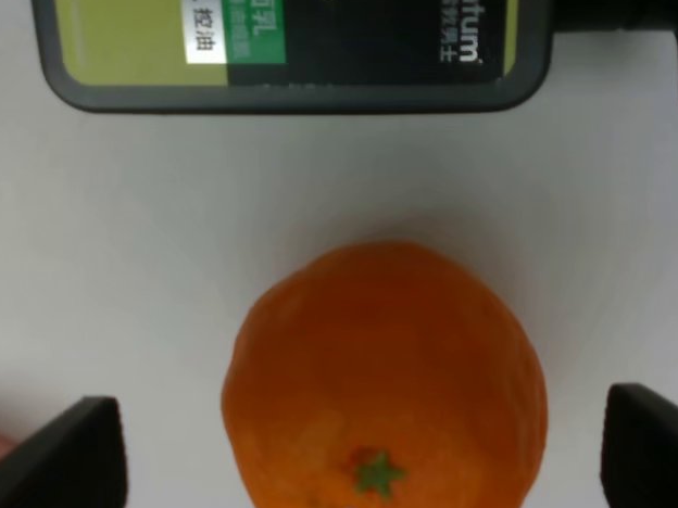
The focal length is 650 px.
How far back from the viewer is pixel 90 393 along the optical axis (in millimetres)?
196

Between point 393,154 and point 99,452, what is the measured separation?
0.350 ft

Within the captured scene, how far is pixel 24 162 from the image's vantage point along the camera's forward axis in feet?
0.597

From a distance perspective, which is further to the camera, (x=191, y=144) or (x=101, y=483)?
(x=191, y=144)

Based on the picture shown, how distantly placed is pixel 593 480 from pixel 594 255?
0.226 feet

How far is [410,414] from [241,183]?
81 millimetres

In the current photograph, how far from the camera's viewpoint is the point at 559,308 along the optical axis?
186mm

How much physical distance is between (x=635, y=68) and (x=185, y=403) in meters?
0.156

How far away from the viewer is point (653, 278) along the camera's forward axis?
18.4 centimetres

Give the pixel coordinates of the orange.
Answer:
[385,373]

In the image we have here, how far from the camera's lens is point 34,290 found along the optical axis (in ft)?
0.622

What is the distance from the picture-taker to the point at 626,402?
10.9cm

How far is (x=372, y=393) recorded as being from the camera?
5.40 inches

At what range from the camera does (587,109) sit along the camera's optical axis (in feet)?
0.573

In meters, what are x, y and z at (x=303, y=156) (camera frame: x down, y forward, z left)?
(-0.027, 0.179, 0.010)

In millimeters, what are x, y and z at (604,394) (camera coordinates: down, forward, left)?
(41, 191, -77)

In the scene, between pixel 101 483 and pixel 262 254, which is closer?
pixel 101 483
